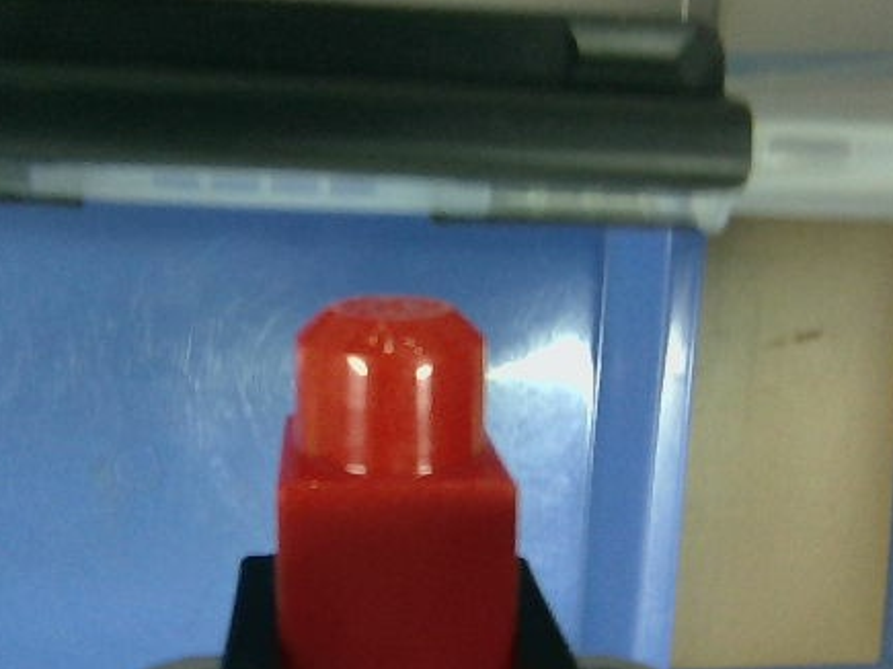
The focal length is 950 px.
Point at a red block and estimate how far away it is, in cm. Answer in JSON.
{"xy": [399, 577], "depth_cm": 12.8}
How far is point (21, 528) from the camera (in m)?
0.351
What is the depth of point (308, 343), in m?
0.142
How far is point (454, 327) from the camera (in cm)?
13.9
